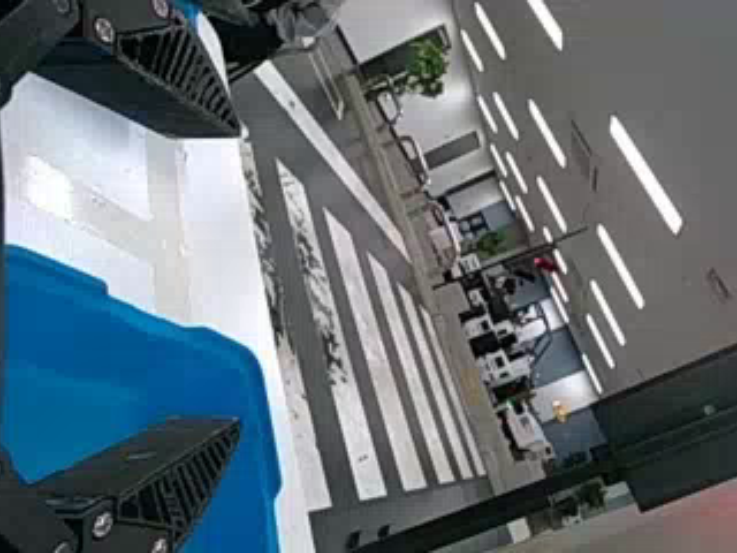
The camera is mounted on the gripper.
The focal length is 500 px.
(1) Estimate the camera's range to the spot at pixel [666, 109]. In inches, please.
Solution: 138.7 in
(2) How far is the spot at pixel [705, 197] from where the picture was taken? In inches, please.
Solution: 137.0 in
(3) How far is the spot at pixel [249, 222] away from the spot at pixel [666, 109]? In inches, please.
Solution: 152.1 in
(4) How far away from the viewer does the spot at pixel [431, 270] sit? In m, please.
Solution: 7.265 m
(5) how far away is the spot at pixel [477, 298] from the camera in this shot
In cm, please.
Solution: 764.0 cm
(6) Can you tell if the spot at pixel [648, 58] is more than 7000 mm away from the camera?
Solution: No
